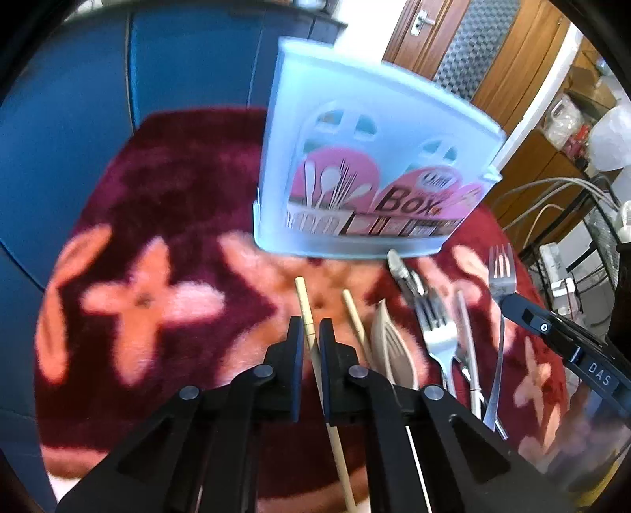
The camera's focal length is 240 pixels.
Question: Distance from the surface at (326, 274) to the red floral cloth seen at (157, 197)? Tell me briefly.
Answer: Around 0.164 m, point to point.

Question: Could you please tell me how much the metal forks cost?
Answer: Can't tell from the photo.

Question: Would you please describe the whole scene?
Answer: A light blue plastic utensil box sits on a dark red, fuzzy cloth with an orange floral pattern, with forks and thin wooden sticks lying in front of it. Black gripper parts reach in from the bottom and right edges. Blue panels are on the left, and a wooden door and shelves are in the background.

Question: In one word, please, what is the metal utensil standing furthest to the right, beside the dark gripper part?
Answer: Fork

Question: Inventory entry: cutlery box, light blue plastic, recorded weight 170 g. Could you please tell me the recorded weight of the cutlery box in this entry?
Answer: The recorded weight of the cutlery box is 170 g.

